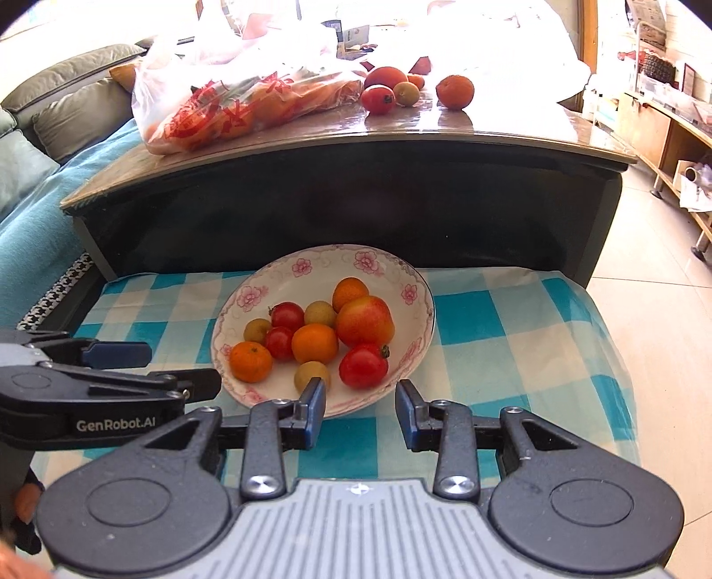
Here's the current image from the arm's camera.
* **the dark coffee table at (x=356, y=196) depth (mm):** 277
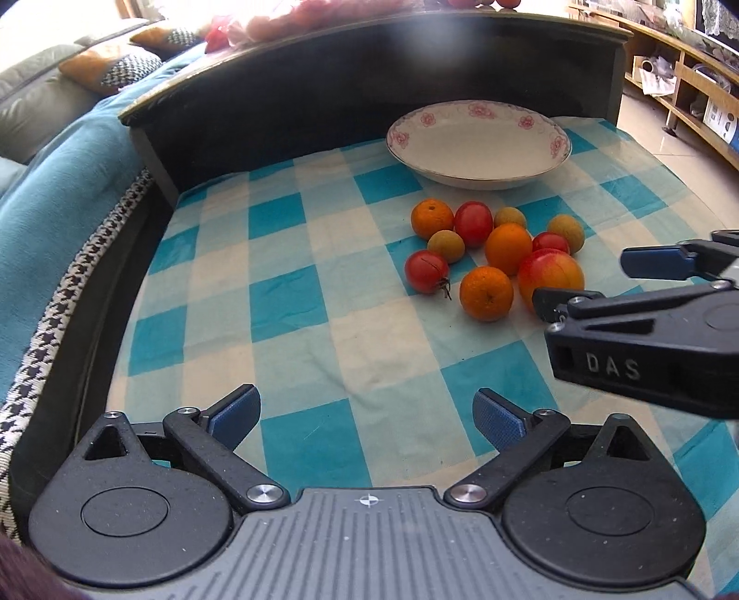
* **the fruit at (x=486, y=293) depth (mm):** 194
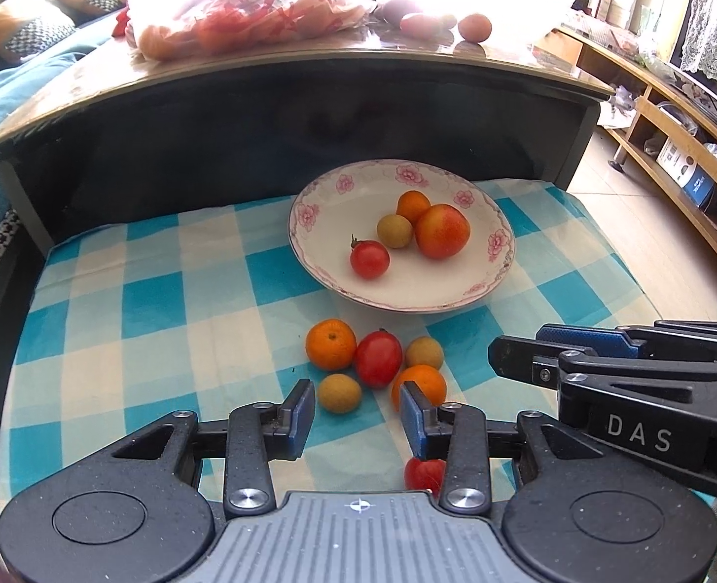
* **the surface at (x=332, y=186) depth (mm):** 328
